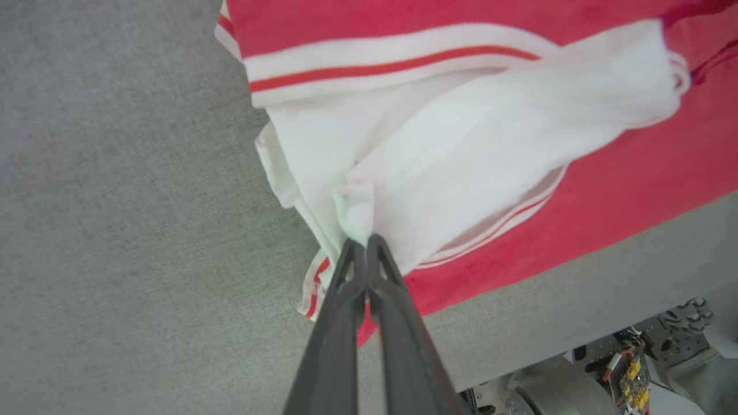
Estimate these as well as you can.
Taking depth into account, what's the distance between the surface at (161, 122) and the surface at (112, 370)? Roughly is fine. It's about 15cm.
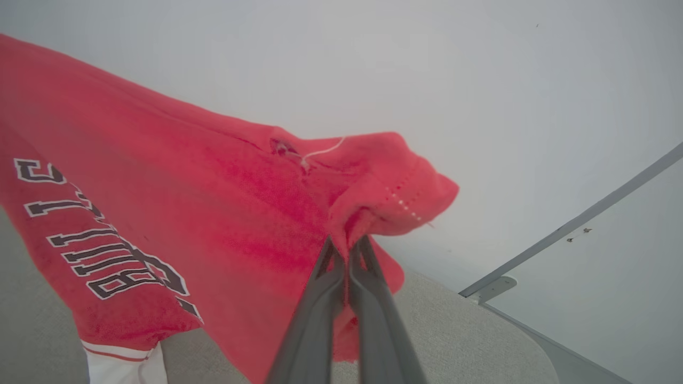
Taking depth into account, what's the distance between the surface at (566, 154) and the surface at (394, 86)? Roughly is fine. It's about 28cm.
